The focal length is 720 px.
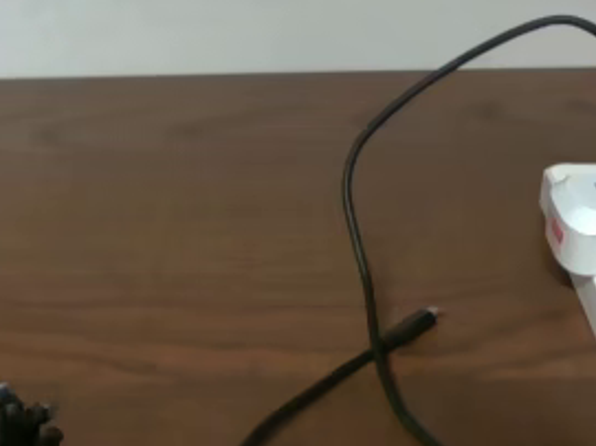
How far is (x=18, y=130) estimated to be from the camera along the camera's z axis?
21.44 inches

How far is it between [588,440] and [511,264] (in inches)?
4.53

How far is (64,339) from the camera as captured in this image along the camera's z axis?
359 millimetres

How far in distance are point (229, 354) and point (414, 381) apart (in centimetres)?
8.7

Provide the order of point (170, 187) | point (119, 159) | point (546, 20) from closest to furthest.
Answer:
point (170, 187) → point (119, 159) → point (546, 20)

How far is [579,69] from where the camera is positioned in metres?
0.578

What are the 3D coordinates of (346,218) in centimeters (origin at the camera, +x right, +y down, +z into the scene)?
(3.0, -0.3, 42.6)

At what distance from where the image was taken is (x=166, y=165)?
489 millimetres

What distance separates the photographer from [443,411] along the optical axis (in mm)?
305

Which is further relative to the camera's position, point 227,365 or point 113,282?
point 113,282

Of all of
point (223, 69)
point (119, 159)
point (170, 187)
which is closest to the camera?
point (170, 187)

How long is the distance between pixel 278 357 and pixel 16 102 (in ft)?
1.209

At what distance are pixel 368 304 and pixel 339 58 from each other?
30.0 centimetres

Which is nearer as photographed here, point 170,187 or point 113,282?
point 113,282

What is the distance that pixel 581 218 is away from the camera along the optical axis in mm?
324

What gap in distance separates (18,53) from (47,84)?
0.137 feet

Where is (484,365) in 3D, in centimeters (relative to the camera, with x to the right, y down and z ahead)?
(8.6, 6.5, 32.4)

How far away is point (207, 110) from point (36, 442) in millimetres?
467

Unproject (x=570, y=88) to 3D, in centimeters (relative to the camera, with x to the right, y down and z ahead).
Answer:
(22.0, -10.8, 55.2)

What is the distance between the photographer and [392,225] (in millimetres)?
417

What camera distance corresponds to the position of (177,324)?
361 mm

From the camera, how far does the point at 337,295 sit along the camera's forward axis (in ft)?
1.217
